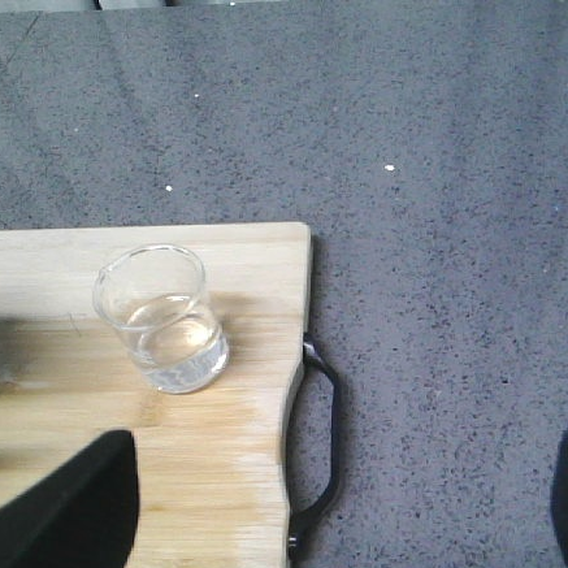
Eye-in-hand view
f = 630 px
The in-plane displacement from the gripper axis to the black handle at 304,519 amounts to 1 inch to the left and 5 inches down.
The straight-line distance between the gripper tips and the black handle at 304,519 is 7 inches.
